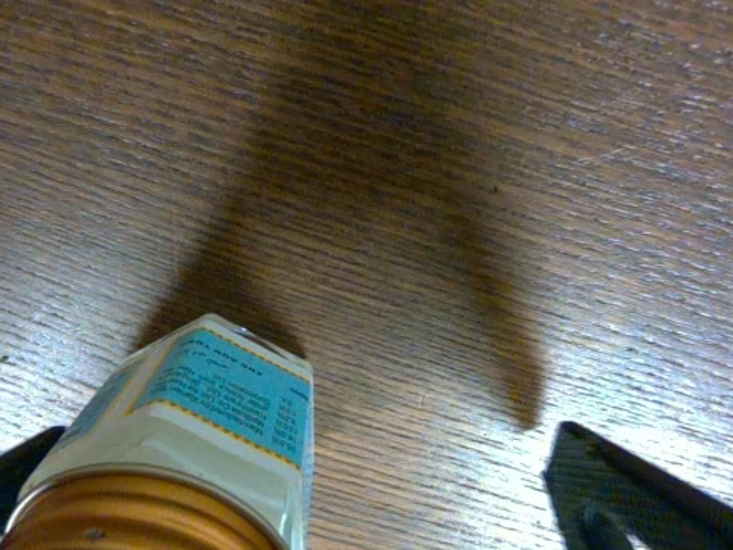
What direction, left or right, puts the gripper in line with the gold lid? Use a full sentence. The side of the gripper that the gold lid is on is the left.
